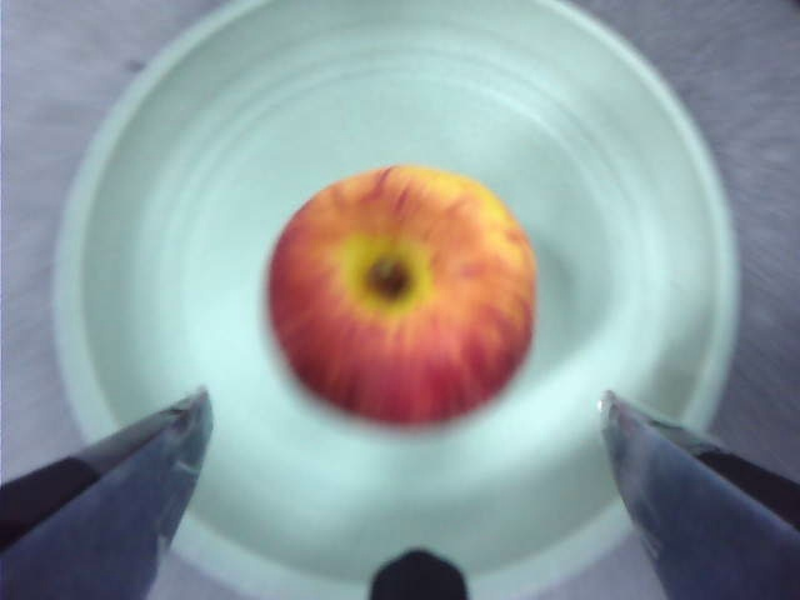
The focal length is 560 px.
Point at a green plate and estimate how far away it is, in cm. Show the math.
Position in the image: (281, 99)
Endpoints: (56, 300), (735, 300)
Apparent size = 735 − 56 = 679 px
Actual size ≈ 23.1 cm
Depth = focal length × actual size / apparent size = 560 × 23.1 / 679 = 19.1 cm
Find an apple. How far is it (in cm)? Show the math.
Position in the image: (401, 281)
Endpoints: (266, 285), (534, 304)
Apparent size = √((534 − 266)² + (304 − 285)²) = 269 px
Actual size ≈ 6.1 cm
Depth = focal length × actual size / apparent size = 560 × 6.1 / 269 = 12.7 cm
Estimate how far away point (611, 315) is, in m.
0.185
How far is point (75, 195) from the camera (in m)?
0.205
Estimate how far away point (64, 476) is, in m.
0.071
